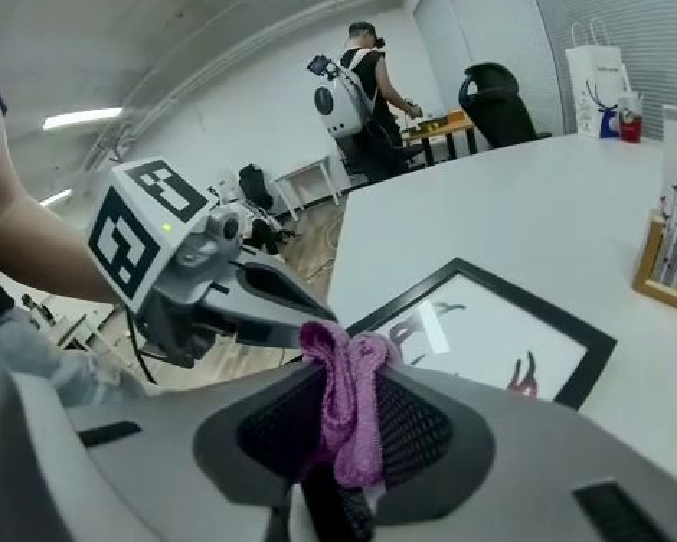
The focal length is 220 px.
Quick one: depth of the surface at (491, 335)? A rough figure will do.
approximately 13 centimetres
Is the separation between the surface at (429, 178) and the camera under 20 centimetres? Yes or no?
no
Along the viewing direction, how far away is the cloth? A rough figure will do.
approximately 9 centimetres
